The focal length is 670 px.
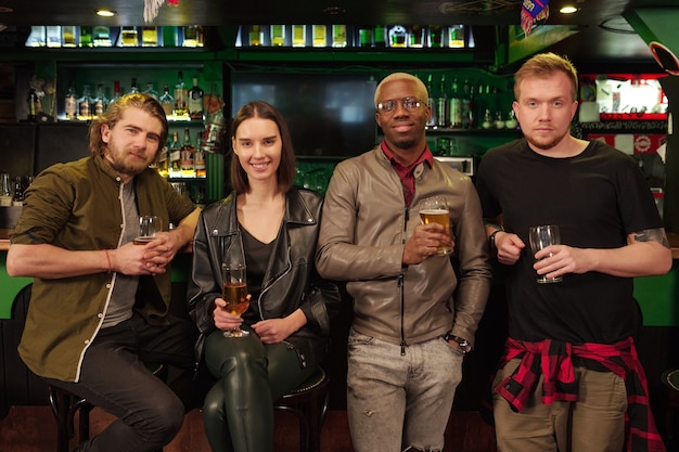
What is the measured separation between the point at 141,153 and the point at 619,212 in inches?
64.5

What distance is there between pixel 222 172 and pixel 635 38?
346 cm

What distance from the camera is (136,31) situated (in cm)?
587

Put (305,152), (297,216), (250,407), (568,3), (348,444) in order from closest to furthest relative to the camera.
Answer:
(250,407), (297,216), (348,444), (568,3), (305,152)

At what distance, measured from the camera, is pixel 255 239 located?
2385mm

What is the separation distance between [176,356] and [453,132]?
420 cm

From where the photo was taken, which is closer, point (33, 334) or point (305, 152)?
point (33, 334)

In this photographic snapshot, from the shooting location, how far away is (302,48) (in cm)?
589

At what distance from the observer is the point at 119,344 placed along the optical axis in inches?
90.0

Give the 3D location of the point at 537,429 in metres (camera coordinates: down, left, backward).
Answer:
(0.68, -0.66, -2.23)

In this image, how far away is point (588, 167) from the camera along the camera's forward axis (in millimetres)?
2135

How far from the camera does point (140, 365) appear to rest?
2213 mm

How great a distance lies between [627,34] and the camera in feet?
15.4

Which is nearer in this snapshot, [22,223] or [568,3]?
[22,223]

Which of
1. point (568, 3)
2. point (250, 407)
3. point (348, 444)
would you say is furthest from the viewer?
point (568, 3)

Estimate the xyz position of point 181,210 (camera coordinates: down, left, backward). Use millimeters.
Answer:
(-60, 624, -2660)

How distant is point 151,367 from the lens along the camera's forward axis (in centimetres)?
235

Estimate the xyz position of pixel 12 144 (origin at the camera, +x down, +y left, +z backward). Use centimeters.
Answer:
(-70, 283, -582)

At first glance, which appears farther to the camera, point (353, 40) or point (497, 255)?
point (353, 40)

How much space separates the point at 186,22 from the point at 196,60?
1.43 meters

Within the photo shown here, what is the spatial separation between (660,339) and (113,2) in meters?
3.37

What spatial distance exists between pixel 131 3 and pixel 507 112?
11.8 feet

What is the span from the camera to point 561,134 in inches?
83.9
